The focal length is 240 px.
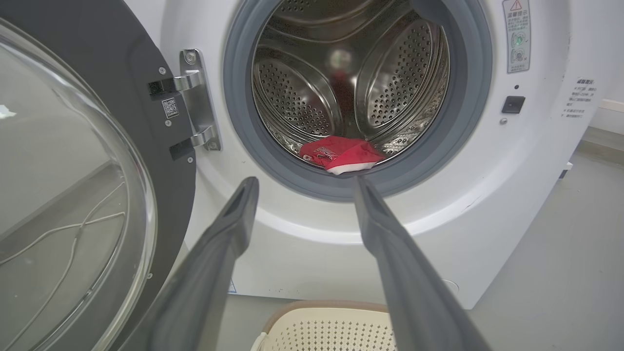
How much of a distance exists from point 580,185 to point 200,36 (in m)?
1.425

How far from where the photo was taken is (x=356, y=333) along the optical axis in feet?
1.499

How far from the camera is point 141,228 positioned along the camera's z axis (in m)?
0.217

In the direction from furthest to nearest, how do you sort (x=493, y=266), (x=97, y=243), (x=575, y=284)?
(x=575, y=284) → (x=493, y=266) → (x=97, y=243)

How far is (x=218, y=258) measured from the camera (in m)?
0.076

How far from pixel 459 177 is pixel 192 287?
0.399 m

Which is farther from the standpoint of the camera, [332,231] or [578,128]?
[332,231]

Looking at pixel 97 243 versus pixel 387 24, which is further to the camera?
pixel 387 24

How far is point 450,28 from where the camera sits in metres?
0.290

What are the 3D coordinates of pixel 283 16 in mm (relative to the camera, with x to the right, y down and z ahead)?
(-64, -381, 591)

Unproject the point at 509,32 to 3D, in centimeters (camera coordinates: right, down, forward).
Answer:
(22.6, -15.6, 26.2)

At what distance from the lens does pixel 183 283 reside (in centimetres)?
6.5

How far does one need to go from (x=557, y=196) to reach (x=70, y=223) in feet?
4.426

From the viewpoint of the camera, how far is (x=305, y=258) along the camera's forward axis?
0.470m

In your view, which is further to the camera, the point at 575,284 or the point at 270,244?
the point at 575,284

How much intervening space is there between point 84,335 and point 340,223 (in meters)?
0.351

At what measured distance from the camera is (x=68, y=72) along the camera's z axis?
7.51 inches

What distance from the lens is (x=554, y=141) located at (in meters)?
0.302

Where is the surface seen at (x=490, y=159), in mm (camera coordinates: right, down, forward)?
(262, -16, 344)

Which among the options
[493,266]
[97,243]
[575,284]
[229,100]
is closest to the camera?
[97,243]

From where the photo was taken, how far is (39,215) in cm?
20.1

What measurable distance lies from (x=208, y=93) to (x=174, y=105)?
0.058 meters

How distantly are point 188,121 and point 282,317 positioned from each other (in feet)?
1.148
